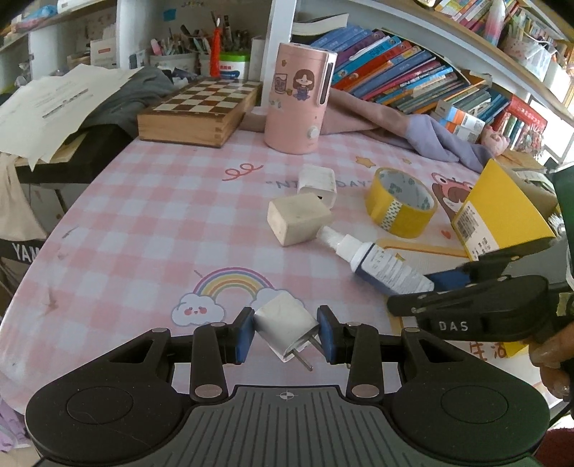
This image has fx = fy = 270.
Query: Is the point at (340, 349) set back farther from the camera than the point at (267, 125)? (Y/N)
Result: N
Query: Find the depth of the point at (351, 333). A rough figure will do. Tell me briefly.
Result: 10 cm, roughly.
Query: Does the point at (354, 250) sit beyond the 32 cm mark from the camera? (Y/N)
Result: N
